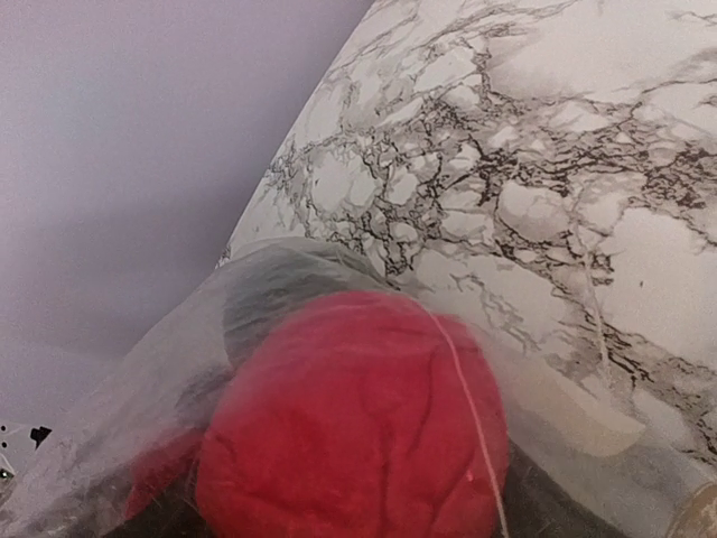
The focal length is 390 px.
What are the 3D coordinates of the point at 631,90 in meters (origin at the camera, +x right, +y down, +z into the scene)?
(0.117, -0.073, 0.120)

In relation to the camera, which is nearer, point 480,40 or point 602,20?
point 602,20

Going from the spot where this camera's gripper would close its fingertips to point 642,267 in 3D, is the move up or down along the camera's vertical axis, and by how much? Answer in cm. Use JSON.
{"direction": "up", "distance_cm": 5.1}

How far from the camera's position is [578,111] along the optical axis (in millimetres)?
139

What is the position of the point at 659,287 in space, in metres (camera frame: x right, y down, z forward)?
(0.096, 0.007, 0.092)

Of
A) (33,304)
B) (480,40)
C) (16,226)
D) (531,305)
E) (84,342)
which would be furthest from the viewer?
(84,342)

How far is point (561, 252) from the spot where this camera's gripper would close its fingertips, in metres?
0.101

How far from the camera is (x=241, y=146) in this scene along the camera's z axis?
1.690 feet

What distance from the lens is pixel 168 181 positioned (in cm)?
48.5

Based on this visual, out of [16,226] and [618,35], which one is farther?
[16,226]

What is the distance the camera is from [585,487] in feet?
0.283

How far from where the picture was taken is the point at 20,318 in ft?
1.410

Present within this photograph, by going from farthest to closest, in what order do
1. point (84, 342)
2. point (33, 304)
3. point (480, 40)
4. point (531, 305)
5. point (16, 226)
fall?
point (84, 342) → point (33, 304) → point (16, 226) → point (480, 40) → point (531, 305)

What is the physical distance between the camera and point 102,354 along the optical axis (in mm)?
506

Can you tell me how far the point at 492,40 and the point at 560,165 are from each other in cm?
12.4

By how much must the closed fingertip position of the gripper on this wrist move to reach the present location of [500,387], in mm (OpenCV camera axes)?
(52, -9, 32)

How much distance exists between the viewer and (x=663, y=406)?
79mm

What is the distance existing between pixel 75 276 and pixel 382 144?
0.469 meters

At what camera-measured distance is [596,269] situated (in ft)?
0.370

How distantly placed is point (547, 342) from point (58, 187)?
56.4 cm

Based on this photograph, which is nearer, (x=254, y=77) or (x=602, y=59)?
(x=602, y=59)

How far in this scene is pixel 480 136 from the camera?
0.611ft

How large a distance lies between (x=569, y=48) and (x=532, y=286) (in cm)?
12.8

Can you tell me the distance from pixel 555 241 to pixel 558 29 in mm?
131

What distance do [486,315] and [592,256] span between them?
0.047 m

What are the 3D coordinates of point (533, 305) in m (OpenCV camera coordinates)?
(0.067, 0.014, 0.128)

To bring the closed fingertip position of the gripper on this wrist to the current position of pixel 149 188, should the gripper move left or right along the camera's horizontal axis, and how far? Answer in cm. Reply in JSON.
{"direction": "left", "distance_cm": 27.5}
